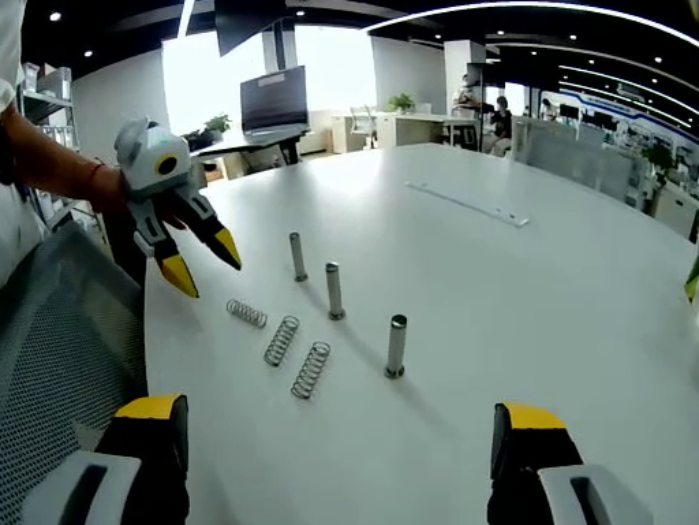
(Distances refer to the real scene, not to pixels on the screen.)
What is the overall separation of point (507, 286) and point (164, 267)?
37.6 centimetres

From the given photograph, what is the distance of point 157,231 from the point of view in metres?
0.247

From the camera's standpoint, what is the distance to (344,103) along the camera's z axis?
4.472 meters

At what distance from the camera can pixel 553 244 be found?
39.5 centimetres

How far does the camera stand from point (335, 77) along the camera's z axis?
13.760 feet

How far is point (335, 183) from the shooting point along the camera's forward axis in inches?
26.77

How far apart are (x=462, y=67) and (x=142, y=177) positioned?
19.397ft

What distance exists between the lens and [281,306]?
0.986ft

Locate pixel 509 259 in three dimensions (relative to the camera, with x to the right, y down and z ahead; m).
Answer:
(0.225, -0.005, 0.363)

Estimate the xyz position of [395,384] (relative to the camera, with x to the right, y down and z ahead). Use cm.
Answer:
(3.7, 9.6, 21.2)

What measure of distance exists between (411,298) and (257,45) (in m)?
4.686

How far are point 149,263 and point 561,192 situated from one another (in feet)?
3.267

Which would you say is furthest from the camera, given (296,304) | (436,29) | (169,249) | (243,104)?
(436,29)

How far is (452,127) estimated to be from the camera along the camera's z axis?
3.637 m

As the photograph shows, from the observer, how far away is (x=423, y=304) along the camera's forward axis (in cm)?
29.5

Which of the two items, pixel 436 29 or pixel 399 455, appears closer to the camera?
pixel 399 455

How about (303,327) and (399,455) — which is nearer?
(399,455)

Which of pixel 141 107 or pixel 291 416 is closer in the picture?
pixel 291 416

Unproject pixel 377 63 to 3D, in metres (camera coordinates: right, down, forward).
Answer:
(0.568, -3.652, 4.414)

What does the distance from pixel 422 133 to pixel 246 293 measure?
4178mm

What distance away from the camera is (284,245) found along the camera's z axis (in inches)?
16.62

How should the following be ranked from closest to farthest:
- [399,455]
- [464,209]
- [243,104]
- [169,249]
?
[399,455] < [169,249] < [464,209] < [243,104]

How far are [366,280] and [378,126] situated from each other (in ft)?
13.571
